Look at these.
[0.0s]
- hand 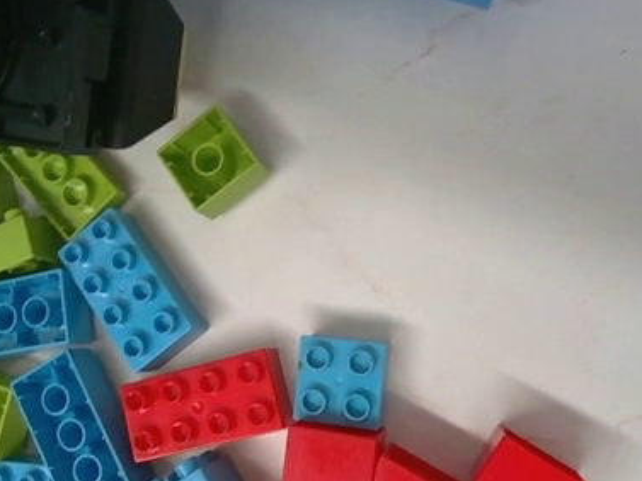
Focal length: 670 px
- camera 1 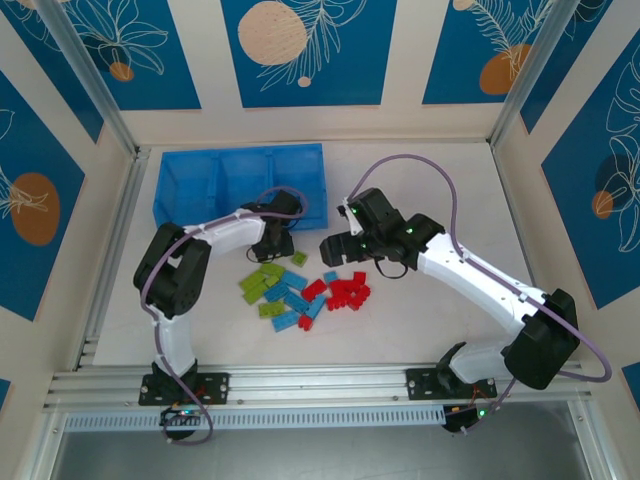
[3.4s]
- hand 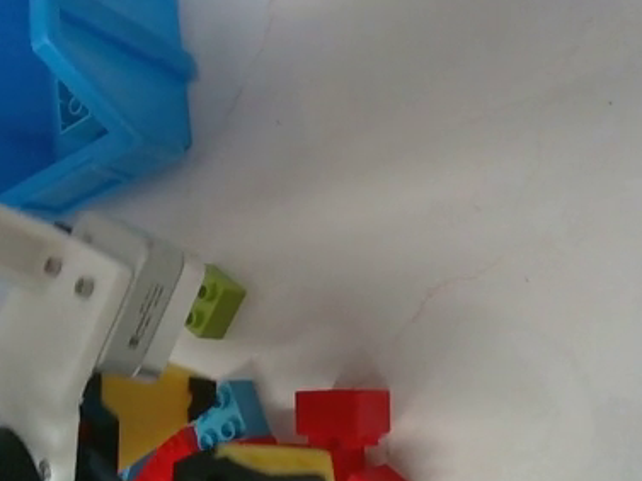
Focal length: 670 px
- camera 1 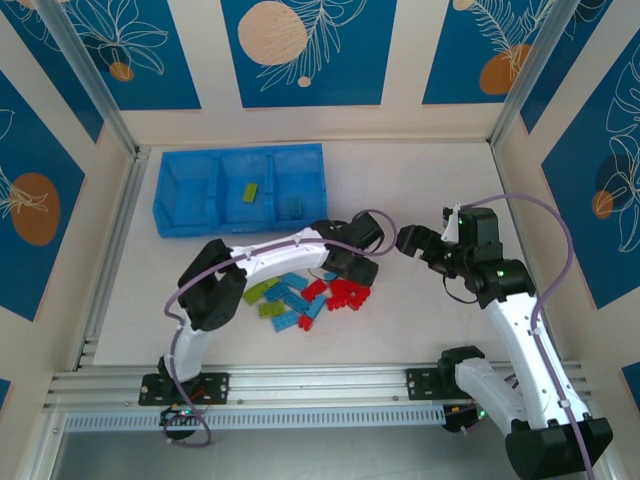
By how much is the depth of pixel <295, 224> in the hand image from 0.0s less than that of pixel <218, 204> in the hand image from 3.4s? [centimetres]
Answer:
10.3 cm
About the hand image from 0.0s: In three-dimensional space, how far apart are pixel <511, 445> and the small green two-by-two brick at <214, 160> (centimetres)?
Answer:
15.6 cm
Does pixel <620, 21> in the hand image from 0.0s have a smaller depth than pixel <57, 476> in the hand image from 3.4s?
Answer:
no
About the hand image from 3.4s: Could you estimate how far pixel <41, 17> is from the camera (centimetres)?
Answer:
30.8 cm
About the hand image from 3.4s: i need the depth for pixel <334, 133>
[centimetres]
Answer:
34.6 cm
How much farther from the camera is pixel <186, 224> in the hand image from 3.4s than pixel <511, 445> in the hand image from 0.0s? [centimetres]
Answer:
16.9 cm
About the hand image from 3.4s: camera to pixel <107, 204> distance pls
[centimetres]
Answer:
43.3 cm
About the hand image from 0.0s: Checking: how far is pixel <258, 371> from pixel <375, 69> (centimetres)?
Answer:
13.1 cm
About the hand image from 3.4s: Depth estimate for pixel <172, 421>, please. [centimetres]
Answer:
28.4 cm
